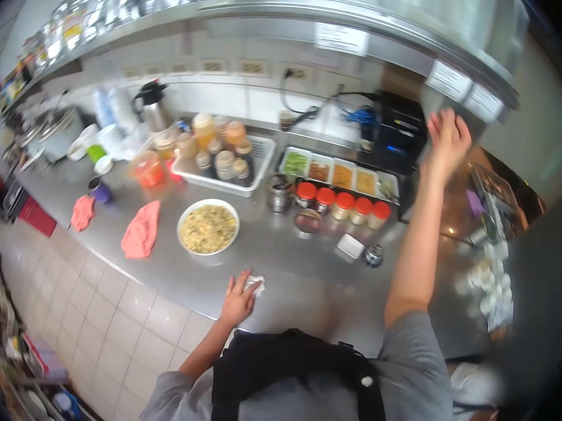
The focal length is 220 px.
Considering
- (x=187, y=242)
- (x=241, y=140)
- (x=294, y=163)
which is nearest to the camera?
(x=187, y=242)

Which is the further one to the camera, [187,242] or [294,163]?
[294,163]

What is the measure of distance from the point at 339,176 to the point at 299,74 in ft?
1.34

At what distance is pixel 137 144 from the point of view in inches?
32.51

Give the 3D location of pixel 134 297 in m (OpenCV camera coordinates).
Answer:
(-1.176, 0.719, 1.347)

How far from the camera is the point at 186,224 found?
25.57 inches

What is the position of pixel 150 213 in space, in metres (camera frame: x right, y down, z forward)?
(-0.508, 0.014, 0.731)

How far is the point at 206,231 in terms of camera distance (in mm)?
636

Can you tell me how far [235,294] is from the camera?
55.4 cm

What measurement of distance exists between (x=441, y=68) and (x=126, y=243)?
100.0cm

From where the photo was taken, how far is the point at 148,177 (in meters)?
0.82

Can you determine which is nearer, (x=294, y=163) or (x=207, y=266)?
(x=207, y=266)

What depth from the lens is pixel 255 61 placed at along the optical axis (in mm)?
594

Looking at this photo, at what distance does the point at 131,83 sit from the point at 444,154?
1.14m

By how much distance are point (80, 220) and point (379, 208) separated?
1247 millimetres

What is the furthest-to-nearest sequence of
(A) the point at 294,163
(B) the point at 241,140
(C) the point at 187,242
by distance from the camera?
1. (A) the point at 294,163
2. (B) the point at 241,140
3. (C) the point at 187,242

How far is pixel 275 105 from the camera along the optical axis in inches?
28.73

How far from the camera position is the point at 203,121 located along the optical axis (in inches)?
28.22

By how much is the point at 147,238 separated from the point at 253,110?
2.059 feet

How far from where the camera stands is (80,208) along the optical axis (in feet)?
2.21

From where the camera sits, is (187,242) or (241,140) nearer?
(187,242)

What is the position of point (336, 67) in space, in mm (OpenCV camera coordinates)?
(179, -437, 544)

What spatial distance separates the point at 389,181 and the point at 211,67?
83.1cm
